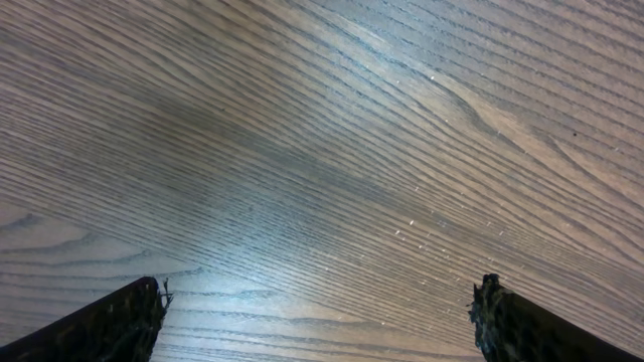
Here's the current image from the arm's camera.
Q: the depth at pixel [391, 325], in millimetres? Leave out the unit.
A: 234
Q: Pixel [297, 159] vs pixel [106, 324], which is nearer the lens?
A: pixel [106, 324]
Q: Say which is nearer to the lens: pixel [301, 24] or pixel [274, 188].
A: pixel [301, 24]
Q: Between pixel [419, 205] and pixel [255, 45], which is further from where the shot was taken?
A: pixel [419, 205]
Q: What's the spatial distance between pixel [106, 324] and pixel [391, 325], in millimetres? Leave out the unit.
A: 202
Q: Between pixel [274, 188] and pixel [255, 45], what's the distance, in millimetres? Leave out the unit.
A: 77
